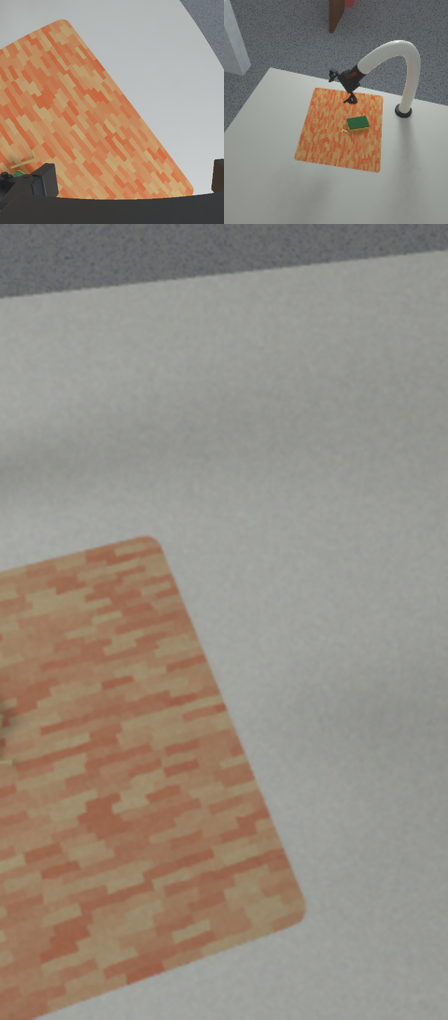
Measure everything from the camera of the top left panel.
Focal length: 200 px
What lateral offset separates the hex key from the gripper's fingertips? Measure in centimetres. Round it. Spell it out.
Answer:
left by seventeen centimetres
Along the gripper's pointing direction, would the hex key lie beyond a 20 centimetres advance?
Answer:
no
